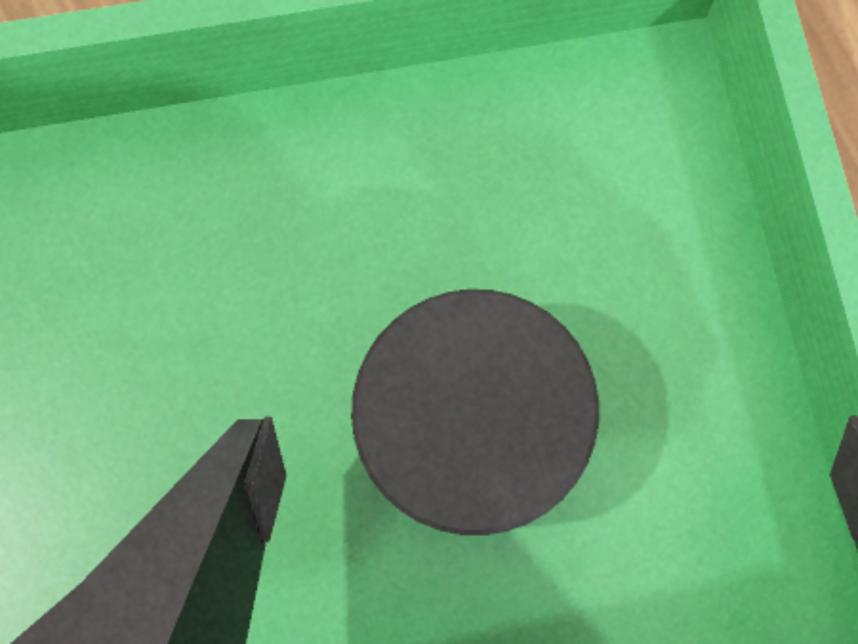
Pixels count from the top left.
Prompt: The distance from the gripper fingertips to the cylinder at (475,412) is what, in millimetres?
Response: ~16 millimetres

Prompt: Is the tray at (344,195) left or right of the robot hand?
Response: left

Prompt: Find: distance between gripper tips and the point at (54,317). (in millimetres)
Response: ~103 millimetres

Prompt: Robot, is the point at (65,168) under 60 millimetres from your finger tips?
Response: nope

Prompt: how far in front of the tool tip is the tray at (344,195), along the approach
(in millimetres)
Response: ~55 millimetres

